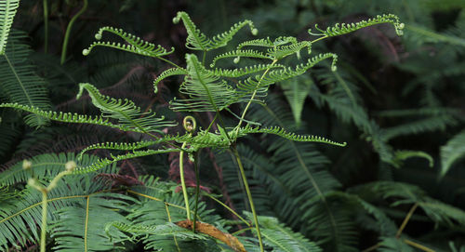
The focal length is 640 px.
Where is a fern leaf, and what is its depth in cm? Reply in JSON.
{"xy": [288, 135], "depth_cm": 110.6}
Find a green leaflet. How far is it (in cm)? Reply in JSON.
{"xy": [125, 112], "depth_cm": 102.1}
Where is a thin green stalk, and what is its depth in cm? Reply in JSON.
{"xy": [196, 191], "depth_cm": 114.0}
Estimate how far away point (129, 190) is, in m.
1.331
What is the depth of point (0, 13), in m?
1.259
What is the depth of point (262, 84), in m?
1.053
